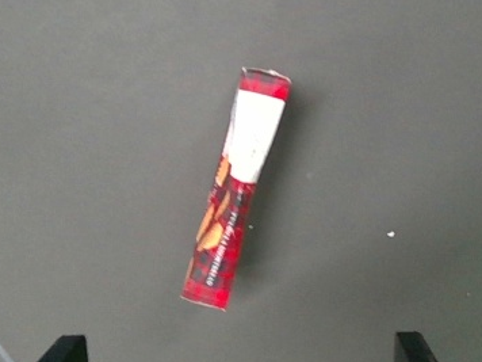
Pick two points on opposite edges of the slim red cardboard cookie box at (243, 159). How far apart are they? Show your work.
Real size ≈ 21.3 cm
Edges: (202, 305), (269, 71)
Size in the image = √((269 - 202)² + (305 - 71)²) = 243 px
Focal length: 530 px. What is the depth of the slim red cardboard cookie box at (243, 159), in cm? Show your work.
Depth = focal length · real size / size in the image = 530 · 21.3 / 243 = 46.5 cm
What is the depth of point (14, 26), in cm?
52.4
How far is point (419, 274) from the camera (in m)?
0.57
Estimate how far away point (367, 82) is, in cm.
53.7
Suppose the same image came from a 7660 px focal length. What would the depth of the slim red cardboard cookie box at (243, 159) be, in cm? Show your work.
Depth = focal length · real size / size in the image = 7660 · 21.3 / 243 = 671.4 cm
